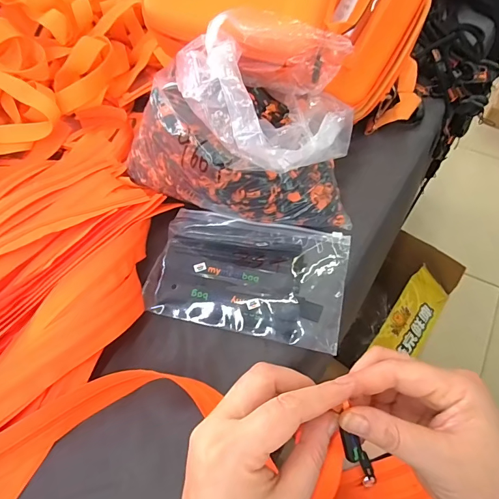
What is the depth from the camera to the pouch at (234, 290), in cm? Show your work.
Edge pixels: (150, 270), (343, 302)
Real span across the view ~ 19.9 cm
Span in pixels = sqrt((343 - 150)**2 + (302 - 270)**2) = 196 px
Focal length ~ 380 px
Distance = focal length * real span / span in pixels = 380 * 19.9 / 196 = 38.6 cm
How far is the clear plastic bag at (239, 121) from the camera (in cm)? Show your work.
Edge pixels: (137, 126), (353, 126)
Real span across the view ~ 21.1 cm
Span in pixels = 353 - 137 = 216 px
Distance = focal length * real span / span in pixels = 380 * 21.1 / 216 = 37.1 cm
